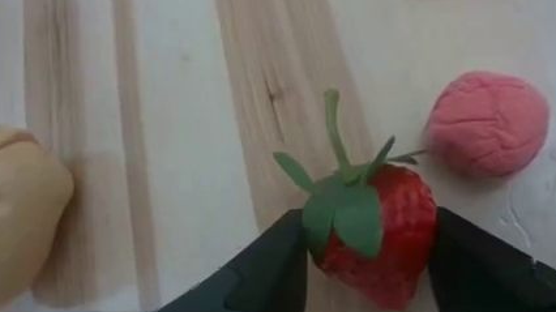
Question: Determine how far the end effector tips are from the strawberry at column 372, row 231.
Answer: 2.1 cm

